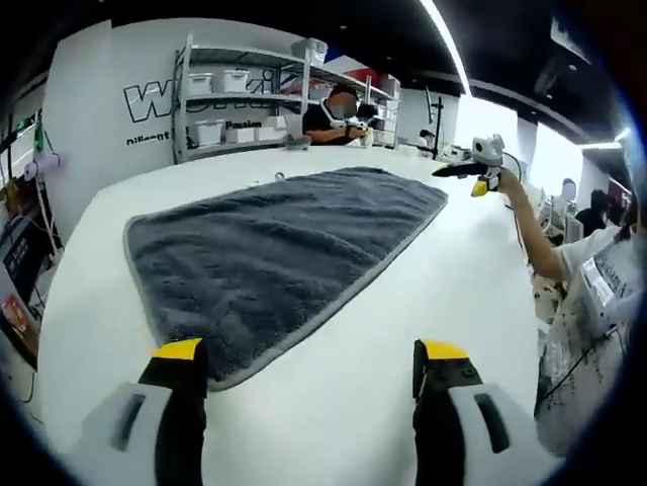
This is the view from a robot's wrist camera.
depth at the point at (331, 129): 1459 mm.
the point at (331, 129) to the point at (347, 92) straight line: 362 mm.
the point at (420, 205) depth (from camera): 402 mm.
